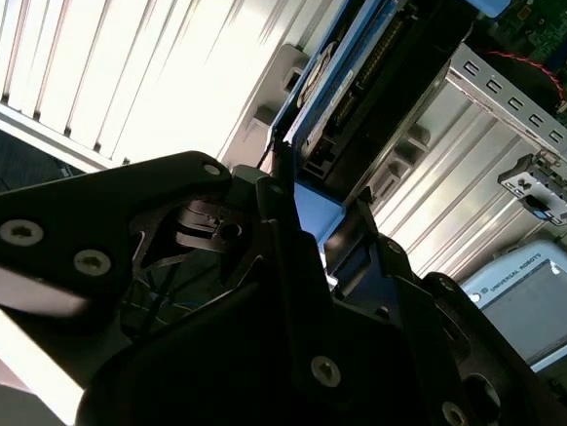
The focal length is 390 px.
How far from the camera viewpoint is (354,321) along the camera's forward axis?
0.086m

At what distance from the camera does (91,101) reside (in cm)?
46.9

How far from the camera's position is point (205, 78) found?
448 mm

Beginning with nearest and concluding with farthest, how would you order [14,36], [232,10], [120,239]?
[120,239] → [232,10] → [14,36]

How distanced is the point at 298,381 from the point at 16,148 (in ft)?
5.471

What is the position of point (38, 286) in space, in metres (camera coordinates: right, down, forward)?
(-0.039, 0.012, 0.061)

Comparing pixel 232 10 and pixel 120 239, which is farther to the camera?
pixel 232 10

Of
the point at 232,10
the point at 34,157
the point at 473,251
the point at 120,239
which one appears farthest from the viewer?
the point at 34,157

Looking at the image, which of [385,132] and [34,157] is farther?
[34,157]

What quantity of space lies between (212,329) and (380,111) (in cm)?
9.9

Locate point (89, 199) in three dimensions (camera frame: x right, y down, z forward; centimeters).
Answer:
(-4.0, -0.3, 7.9)

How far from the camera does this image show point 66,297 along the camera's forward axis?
0.204 feet

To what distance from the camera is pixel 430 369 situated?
77 millimetres

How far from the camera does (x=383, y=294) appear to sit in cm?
10.4

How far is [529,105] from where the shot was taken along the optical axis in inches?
10.77

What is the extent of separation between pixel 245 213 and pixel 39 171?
161.2 cm

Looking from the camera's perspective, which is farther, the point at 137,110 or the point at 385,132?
the point at 137,110

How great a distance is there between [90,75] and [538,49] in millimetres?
497

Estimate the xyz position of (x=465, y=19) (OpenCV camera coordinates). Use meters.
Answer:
(0.058, -0.062, 0.121)

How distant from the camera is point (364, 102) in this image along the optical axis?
0.135 m

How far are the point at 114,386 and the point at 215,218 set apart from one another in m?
0.056

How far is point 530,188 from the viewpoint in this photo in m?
0.352

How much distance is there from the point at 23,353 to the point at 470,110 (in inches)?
19.18
